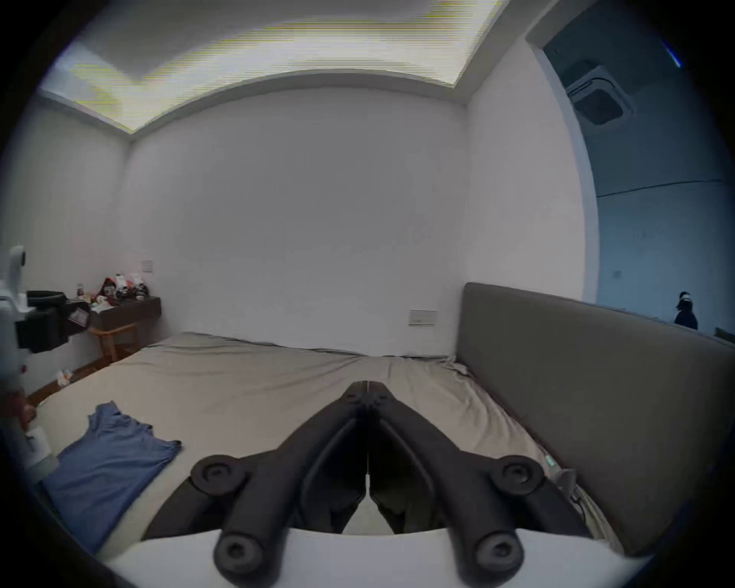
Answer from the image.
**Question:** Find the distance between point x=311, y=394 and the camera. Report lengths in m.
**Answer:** Roughly 0.844 m from the viewpoint.

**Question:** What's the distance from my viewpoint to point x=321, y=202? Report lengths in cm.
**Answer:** 121.4 cm from the camera.

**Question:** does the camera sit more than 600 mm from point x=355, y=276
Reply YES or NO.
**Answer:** YES.

